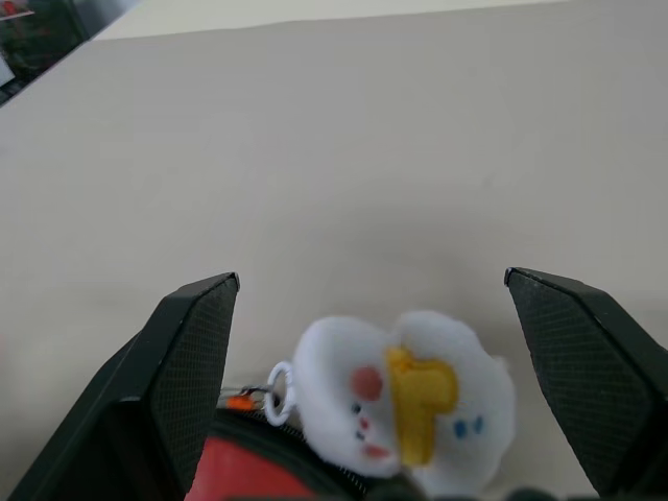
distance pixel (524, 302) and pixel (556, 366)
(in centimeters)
approx. 2 cm
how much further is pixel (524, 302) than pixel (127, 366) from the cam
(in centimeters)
approx. 4 cm
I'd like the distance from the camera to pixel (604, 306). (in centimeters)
approx. 8 cm
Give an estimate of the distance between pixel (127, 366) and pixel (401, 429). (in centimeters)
approx. 9 cm
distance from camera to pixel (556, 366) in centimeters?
approx. 8 cm
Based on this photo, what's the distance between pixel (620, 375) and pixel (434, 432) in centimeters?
approx. 7 cm
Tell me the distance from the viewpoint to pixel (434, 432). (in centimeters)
approx. 12 cm
